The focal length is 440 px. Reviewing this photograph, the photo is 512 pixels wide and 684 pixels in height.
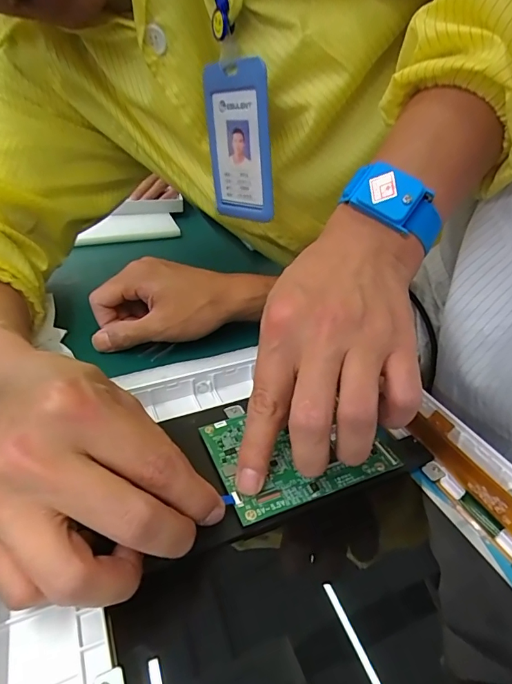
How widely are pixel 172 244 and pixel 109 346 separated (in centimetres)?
27.0

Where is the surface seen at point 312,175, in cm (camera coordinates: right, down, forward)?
(4.6, -13.6, 36.1)

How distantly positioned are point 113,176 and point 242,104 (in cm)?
18.7

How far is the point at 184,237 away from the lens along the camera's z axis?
1.956 ft

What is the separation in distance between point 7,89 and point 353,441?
0.416 m

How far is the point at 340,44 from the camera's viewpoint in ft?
0.994

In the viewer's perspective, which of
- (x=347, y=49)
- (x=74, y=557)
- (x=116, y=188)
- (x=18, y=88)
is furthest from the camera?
(x=116, y=188)

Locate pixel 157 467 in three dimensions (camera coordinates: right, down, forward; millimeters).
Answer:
(-40, 51, 179)

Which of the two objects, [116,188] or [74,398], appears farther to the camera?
[116,188]

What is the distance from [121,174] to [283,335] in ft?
1.065

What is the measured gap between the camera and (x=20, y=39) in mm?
376

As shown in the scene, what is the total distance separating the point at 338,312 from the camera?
210mm

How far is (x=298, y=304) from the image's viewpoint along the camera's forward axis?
215mm

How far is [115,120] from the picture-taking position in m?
0.390

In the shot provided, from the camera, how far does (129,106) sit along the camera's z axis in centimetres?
37.6

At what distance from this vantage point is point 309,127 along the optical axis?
1.094 ft

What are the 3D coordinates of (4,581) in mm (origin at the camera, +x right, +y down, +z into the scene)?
(-93, 89, 163)

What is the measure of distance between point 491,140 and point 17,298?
12.87 inches

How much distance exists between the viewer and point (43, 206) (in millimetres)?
391

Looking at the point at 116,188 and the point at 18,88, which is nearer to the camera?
the point at 18,88

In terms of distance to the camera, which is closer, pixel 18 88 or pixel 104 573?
pixel 104 573

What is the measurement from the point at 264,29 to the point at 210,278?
0.179 m

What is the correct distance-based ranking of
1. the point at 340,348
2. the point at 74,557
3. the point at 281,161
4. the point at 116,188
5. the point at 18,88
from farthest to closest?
the point at 116,188 > the point at 18,88 > the point at 281,161 > the point at 340,348 > the point at 74,557
